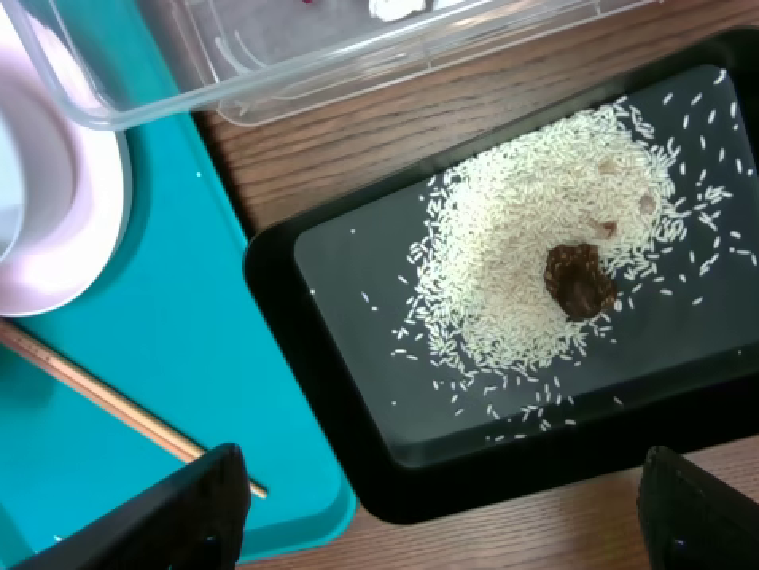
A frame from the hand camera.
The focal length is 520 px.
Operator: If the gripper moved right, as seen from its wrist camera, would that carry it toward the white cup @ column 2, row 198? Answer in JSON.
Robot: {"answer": "no"}
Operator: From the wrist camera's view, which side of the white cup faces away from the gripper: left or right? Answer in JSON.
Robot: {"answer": "left"}
